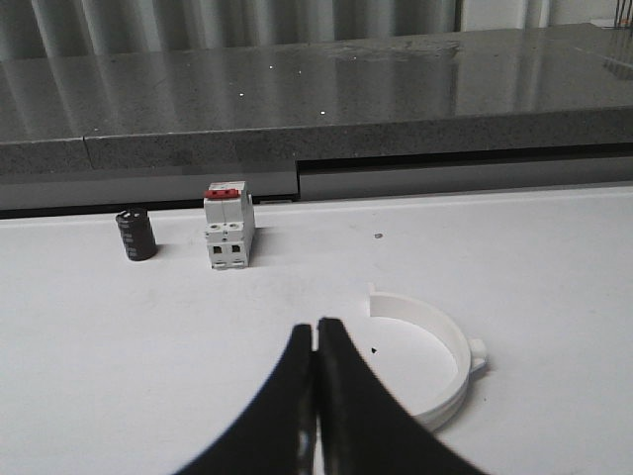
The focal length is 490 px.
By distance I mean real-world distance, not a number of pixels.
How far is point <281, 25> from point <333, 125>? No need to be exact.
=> about 62 centimetres
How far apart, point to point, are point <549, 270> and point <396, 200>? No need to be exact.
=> about 19 centimetres
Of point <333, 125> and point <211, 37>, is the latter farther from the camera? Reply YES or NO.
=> YES
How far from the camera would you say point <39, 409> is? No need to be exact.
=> about 33 centimetres
